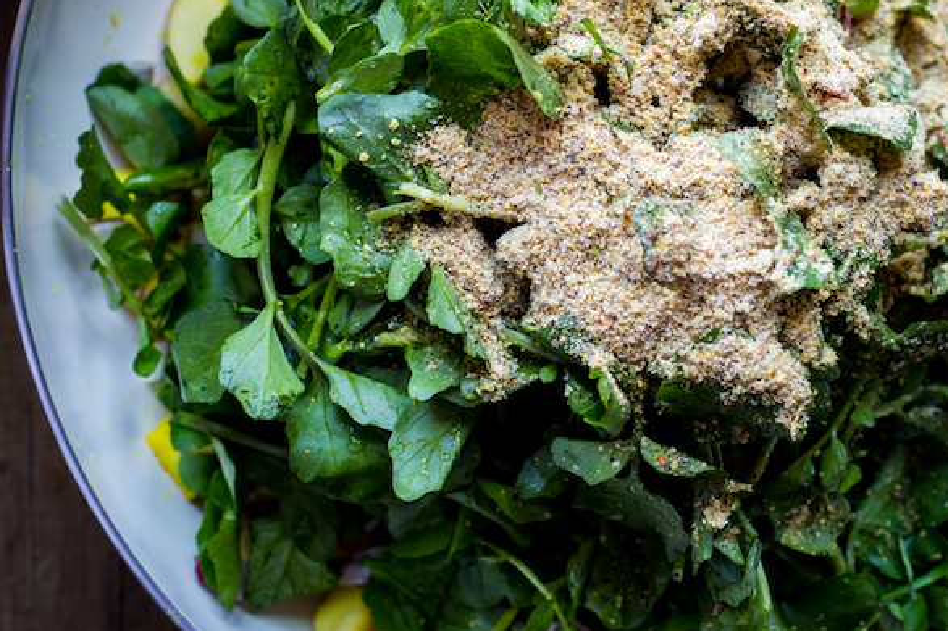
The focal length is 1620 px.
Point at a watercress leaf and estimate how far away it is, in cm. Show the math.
Location: (485, 66)
Opposite edges: (425, 45), (559, 92)
Size in pixels = sqrt((559 - 425)^2 + (92 - 45)^2) = 142 px
Real size: about 2.8 cm
Depth = focal length * real size / size in pixels = 1620 * 2.8 / 142 = 31.9 cm
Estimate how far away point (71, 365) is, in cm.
37.5
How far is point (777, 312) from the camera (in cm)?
32.5
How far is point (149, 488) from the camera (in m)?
0.379
